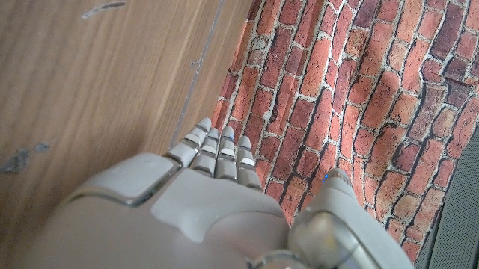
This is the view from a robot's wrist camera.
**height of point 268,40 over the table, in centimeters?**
It's 9.9 cm up.

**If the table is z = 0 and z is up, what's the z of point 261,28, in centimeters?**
It's 6.1 cm up.

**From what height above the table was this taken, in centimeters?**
The camera is at 11.9 cm.

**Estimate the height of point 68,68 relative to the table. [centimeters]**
Its height is 0.0 cm.

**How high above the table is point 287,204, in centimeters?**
Its height is 35.8 cm.

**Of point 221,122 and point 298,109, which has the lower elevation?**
It's point 221,122.

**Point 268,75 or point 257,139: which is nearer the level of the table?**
It's point 268,75.

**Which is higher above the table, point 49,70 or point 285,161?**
It's point 285,161.

